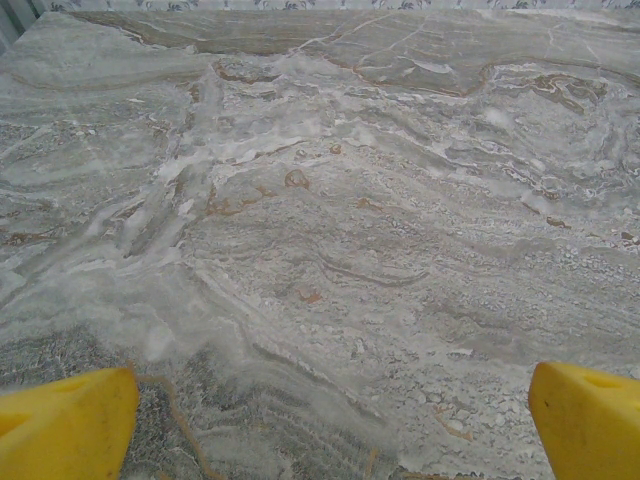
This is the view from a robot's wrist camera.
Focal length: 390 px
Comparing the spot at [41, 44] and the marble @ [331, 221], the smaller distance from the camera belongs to the marble @ [331, 221].
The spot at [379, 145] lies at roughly 23.9 cm from the camera.
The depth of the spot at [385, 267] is 18.5 cm.
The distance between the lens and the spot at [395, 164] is 22.8 cm.
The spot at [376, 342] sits 16.2 cm from the camera.
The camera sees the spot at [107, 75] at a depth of 28.9 cm.
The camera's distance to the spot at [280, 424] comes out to 14.3 cm.
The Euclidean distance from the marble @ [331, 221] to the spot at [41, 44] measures 30.3 cm.
